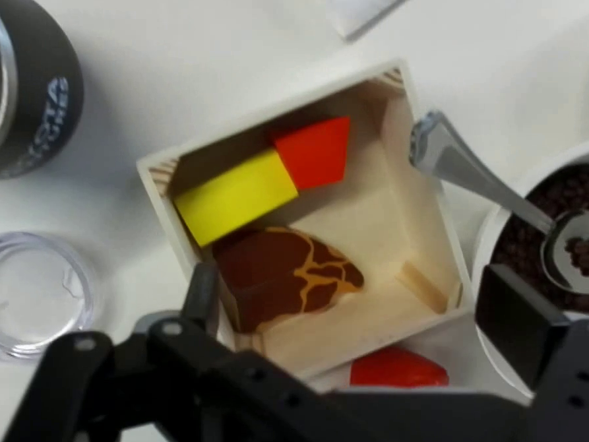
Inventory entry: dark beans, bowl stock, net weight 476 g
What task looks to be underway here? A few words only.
Picking or placing objects in a box
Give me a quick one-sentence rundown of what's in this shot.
A wrist-camera view shows a pale wooden box holding yellow, red and brown pieces on a white surface, with a bowl of dark bean-like bits and a spoon, a clear round item and a dark canister around it.
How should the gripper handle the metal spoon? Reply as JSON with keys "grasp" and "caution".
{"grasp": "pinch the handle", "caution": "lift slowly and keep the bowl end level so the contents don't spill"}
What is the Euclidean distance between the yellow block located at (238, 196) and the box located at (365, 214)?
Around 8.6cm.
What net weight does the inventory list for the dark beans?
The listed net weight is 476 g.
